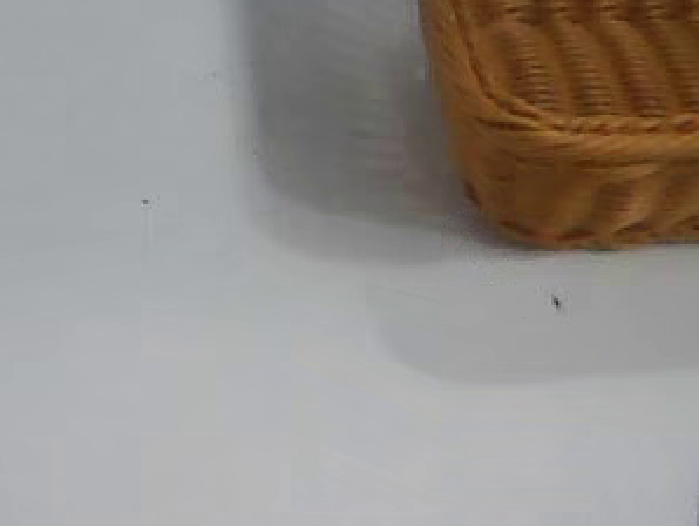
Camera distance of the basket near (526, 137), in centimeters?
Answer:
40.1
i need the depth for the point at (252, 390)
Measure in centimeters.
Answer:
42.7
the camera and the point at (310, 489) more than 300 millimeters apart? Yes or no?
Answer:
Yes.
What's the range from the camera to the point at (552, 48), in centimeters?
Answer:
54.5
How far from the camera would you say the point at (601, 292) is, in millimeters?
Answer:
468
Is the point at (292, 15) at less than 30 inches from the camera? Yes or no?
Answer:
Yes.
